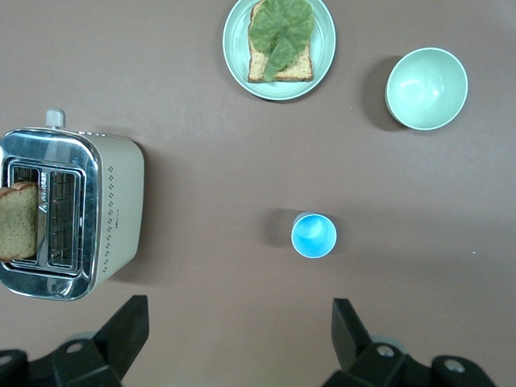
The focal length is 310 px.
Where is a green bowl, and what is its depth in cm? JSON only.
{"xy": [426, 89], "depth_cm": 56.4}
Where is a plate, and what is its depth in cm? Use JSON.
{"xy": [323, 49], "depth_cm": 56.2}
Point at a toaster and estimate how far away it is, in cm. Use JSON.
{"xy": [73, 214], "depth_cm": 44.6}
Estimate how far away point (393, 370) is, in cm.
9.5
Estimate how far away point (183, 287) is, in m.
0.643
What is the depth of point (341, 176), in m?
0.603
